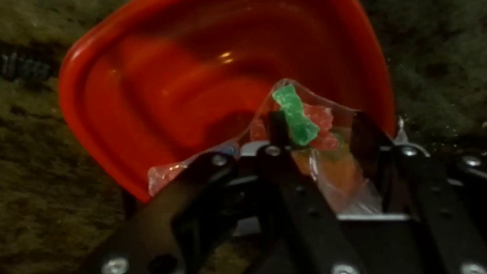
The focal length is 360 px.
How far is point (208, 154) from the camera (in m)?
0.121
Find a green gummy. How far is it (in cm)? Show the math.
Pixel: (302, 128)
Edges: (278, 89), (309, 141)
Span in the image = √((309 − 278)² + (141 − 89)²) = 61 px
Physical span ≈ 2.8 cm
Depth = focal length × physical span ÷ span in the image = 360 × 2.8 ÷ 61 = 16.5 cm
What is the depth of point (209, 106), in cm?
18.7
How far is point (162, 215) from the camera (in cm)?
9.3
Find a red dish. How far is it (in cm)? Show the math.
Pixel: (251, 22)
Edges: (62, 111), (372, 28)
Span in the image = √((372 − 62)² + (111 − 28)²) = 321 px
Physical span ≈ 14.9 cm
Depth = focal length × physical span ÷ span in the image = 360 × 14.9 ÷ 321 = 16.7 cm
